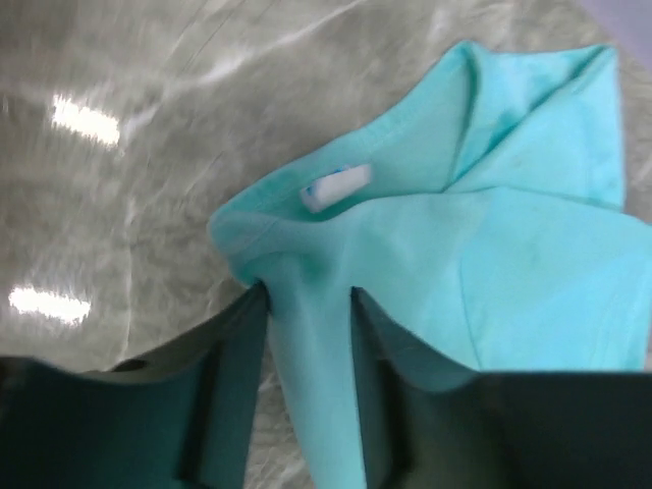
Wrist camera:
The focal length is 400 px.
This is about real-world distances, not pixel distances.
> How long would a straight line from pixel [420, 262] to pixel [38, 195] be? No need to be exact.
16 centimetres.
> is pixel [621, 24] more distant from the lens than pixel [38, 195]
Yes.
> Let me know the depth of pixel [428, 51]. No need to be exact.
19 centimetres.
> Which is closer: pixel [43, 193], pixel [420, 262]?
Pixel [43, 193].
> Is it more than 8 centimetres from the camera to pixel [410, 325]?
Yes.
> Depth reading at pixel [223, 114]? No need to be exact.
16 centimetres.
